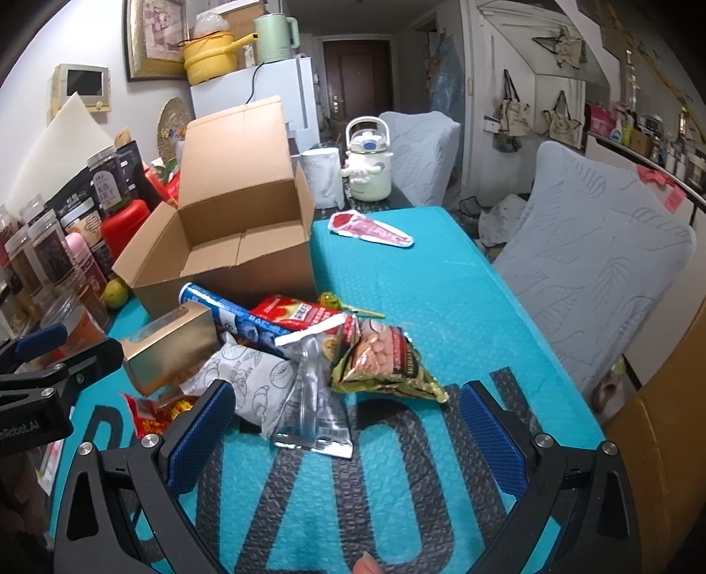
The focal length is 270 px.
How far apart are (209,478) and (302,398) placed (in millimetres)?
120

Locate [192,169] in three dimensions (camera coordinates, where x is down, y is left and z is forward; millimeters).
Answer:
(-262, 308, 431)

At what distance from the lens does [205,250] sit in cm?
45.7

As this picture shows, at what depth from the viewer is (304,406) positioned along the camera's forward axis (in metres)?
0.198

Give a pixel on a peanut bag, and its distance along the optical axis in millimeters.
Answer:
(383, 358), 207 millimeters

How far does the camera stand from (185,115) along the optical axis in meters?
0.606

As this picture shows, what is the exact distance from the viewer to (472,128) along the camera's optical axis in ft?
4.850

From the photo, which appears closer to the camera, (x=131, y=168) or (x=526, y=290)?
(x=131, y=168)

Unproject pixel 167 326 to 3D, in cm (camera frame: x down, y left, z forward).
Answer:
(2.2, 16.1, 20.3)

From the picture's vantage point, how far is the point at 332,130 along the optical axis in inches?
53.09

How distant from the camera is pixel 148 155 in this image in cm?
64.0

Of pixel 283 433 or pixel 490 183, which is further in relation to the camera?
pixel 490 183

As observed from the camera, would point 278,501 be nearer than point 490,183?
Yes

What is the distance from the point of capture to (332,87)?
9.460 feet

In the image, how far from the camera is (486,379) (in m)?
0.233

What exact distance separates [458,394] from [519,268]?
0.464m

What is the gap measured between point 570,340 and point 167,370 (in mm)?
632

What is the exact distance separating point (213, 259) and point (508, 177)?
2.176 meters

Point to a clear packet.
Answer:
(313, 406)
